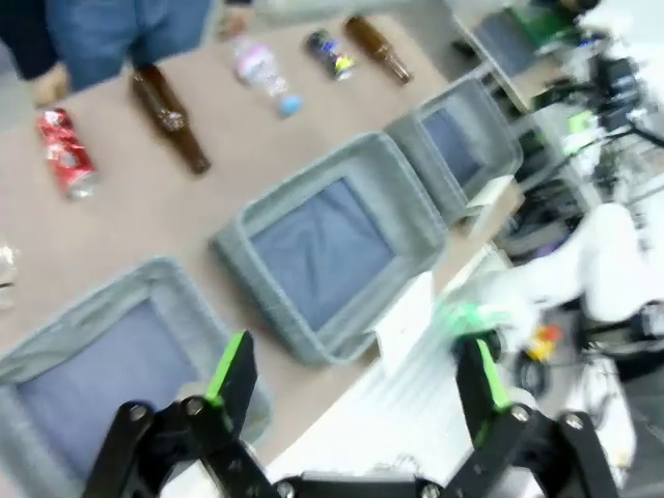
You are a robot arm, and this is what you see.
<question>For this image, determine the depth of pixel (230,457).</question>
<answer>Approximately 3.2 in.</answer>
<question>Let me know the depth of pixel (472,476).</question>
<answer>The camera is 2.8 in from pixel (472,476).</answer>
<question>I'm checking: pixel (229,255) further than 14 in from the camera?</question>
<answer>yes</answer>
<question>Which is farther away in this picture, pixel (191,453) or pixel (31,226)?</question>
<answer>Pixel (31,226) is further.</answer>
